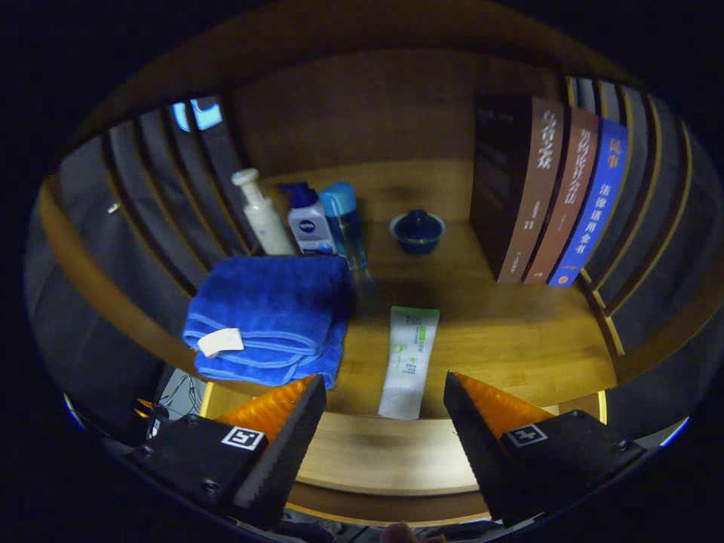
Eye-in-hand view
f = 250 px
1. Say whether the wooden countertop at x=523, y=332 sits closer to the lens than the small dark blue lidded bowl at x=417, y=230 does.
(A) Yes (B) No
A
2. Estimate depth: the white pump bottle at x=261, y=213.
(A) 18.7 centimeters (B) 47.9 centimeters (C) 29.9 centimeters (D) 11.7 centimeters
C
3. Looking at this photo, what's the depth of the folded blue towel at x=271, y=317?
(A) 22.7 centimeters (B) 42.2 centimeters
A
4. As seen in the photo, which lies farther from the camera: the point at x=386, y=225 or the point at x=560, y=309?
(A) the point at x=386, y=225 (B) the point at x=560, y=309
A
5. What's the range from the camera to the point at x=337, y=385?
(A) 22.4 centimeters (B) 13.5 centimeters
A
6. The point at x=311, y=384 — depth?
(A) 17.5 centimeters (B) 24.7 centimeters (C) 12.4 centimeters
C
